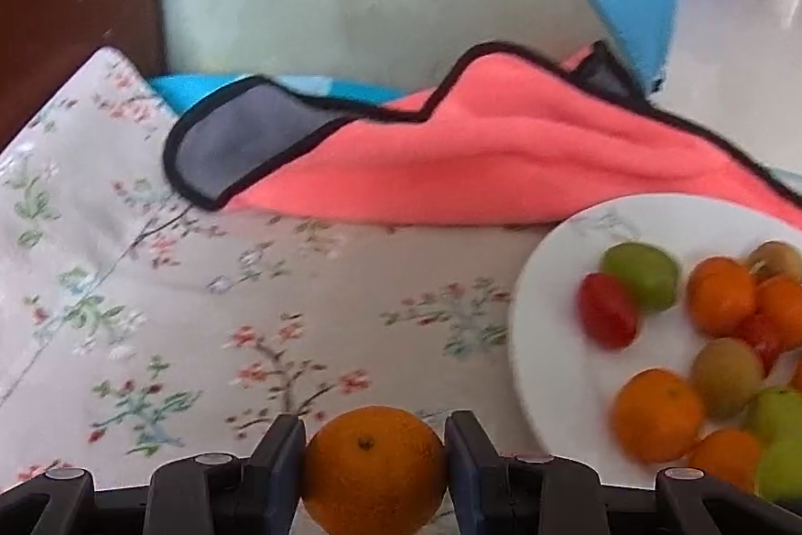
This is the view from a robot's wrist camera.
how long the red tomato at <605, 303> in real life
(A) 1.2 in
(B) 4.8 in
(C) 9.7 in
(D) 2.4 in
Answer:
(A)
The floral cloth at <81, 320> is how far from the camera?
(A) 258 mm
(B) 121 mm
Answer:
(A)
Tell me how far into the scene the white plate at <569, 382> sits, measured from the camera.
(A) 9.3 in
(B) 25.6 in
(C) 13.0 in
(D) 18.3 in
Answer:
(A)
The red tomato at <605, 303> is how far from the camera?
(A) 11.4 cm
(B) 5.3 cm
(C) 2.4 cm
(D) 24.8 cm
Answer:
(D)
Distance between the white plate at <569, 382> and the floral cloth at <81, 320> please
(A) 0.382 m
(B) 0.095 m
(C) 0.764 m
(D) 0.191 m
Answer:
(D)
